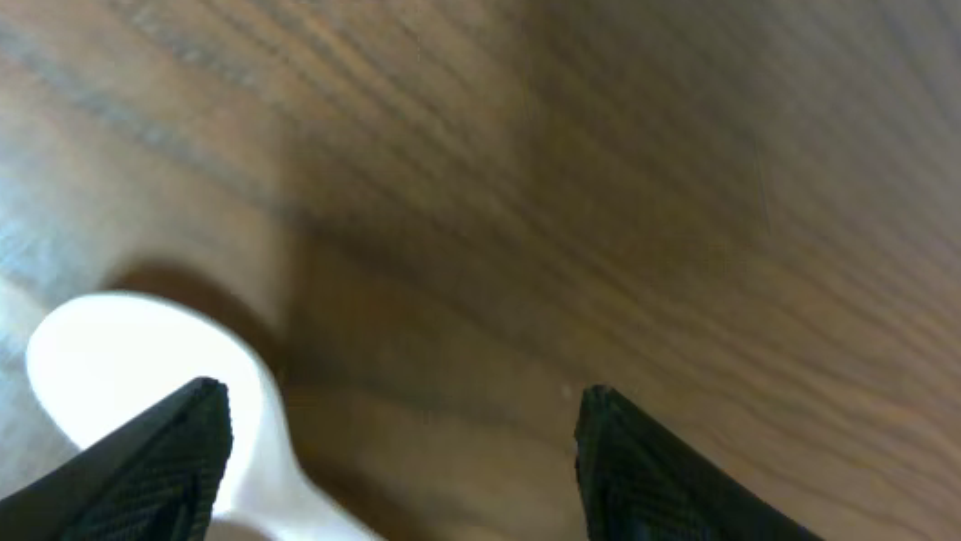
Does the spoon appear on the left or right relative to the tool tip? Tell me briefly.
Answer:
Left for the spoon.
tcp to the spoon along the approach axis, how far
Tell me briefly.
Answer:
Close to 0.8 inches.
